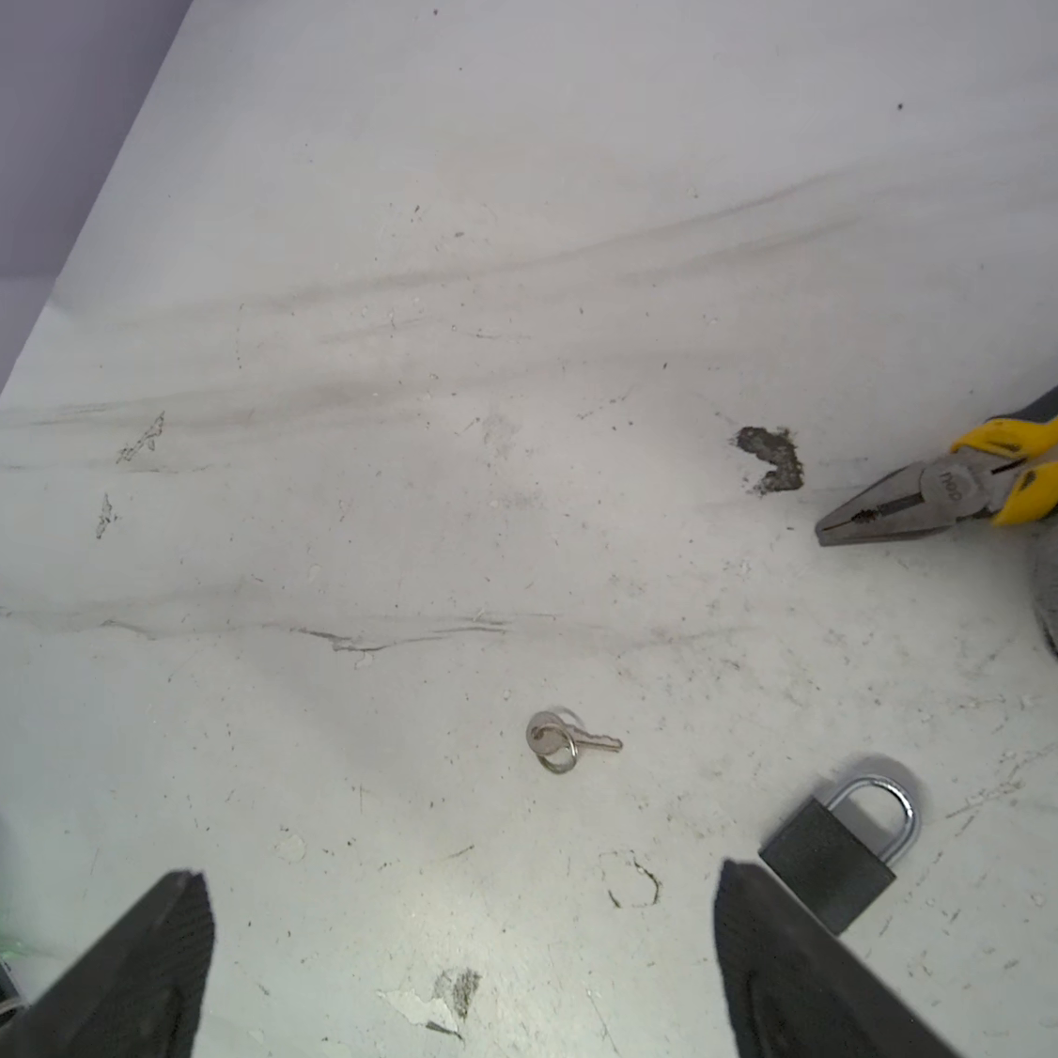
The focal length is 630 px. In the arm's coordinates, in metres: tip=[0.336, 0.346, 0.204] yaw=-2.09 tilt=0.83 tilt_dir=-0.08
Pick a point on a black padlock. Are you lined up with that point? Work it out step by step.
Black padlock: at (818, 855)
Where the gripper would land if lowered straight down: (641, 787)
Gap right in the picture ≈ 0.060 m
Gap up in the picture ≈ -0.019 m
Picture right, in the arm's axes = (cos(yaw), sin(yaw)) = (cos(-2.09), sin(-2.09)) = (-0.496, -0.868)
Picture up, in the arm's axes = (-sin(yaw), cos(yaw)) = (0.868, -0.496)
Move = gap right × picture right + gap up × picture up = 0.060 × (-0.496, -0.868) + (-0.019) × (0.868, -0.496) = (-0.046, -0.043) m
Target = tip + move = (0.336, 0.346) + (-0.046, -0.043) = (0.290, 0.303) m
Distance to move = √((-0.046)² + (-0.043)²) = 0.063 m
Lined up (within 0.02 m)? 0.063 ≥ 0.02, so no
